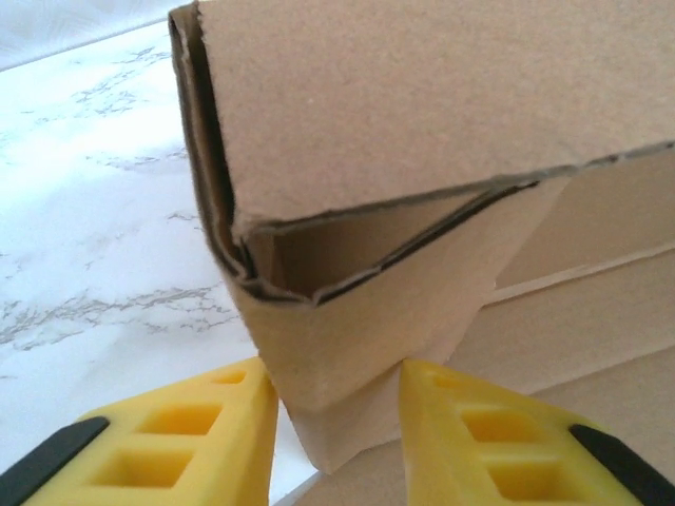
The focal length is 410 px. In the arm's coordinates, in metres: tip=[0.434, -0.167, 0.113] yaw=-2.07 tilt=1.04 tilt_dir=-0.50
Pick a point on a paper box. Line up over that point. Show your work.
Paper box: at (422, 128)
Going straight down, the gripper lands at: (340, 379)
Offset right in the image ~ 0.011 m
Offset up in the image ~ 0.018 m
Image right, in the arm's axes = (cos(yaw), sin(yaw)) = (cos(-2.07), sin(-2.07)) = (-0.479, -0.878)
Image up, in the arm's axes = (-sin(yaw), cos(yaw)) = (0.878, -0.479)
Move = offset right * image right + offset up * image up = 0.011 * (-0.479, -0.878) + 0.018 * (0.878, -0.479) = (0.011, -0.018) m
New position = tip + move = (0.434, -0.167) + (0.011, -0.018) = (0.445, -0.185) m
Distance to move = sqrt(0.011**2 + (-0.018)**2) = 0.021 m
Lined up before the move (within 0.02 m)? 0.021 >= 0.02, so no
